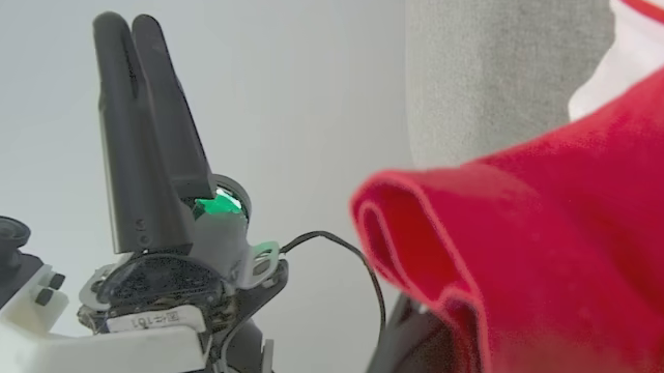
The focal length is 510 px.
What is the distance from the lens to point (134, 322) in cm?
19.9

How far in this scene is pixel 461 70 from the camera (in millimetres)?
285

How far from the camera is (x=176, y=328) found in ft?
0.641

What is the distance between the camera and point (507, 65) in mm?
225

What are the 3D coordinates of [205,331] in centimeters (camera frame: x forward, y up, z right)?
(20.4, -5.5, -4.7)

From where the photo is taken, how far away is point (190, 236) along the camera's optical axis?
8.28 inches

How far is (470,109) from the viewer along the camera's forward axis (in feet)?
0.900

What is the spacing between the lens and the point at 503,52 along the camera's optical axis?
226 millimetres

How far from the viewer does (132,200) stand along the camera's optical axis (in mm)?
202

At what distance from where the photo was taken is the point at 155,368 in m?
0.196
